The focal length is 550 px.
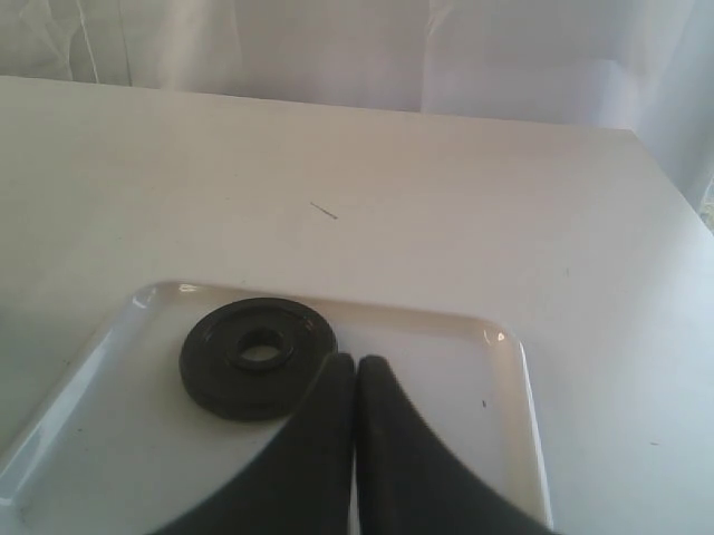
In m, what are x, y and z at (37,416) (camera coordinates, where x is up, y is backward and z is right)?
(-0.098, -0.311, -0.178)

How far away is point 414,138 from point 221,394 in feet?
1.364

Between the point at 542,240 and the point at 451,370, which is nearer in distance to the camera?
the point at 451,370

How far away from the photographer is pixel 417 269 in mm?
437

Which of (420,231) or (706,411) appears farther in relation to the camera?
(420,231)

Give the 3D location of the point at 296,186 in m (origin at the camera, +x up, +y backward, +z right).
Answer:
(0.054, -0.540, -0.059)

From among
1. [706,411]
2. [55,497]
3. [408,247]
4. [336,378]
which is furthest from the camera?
[408,247]

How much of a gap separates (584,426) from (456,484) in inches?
11.26

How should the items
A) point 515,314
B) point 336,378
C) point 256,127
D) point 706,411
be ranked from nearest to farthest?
point 336,378
point 706,411
point 515,314
point 256,127

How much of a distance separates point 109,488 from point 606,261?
1.274ft

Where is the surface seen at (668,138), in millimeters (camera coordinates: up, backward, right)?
(127, -687, 387)

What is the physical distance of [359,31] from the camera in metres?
0.671

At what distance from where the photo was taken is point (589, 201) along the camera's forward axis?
21.08 inches

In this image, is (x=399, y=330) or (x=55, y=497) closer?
(x=55, y=497)

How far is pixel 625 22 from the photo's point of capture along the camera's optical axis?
62.7 cm

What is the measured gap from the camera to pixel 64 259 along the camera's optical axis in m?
0.432

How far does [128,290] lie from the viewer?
404mm

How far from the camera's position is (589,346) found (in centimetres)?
37.3

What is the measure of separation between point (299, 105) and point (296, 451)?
67.6 centimetres

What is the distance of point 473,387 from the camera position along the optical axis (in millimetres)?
340

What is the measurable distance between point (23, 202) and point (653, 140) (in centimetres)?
70.2

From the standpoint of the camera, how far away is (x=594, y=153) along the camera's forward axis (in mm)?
627

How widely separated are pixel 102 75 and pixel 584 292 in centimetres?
66.4
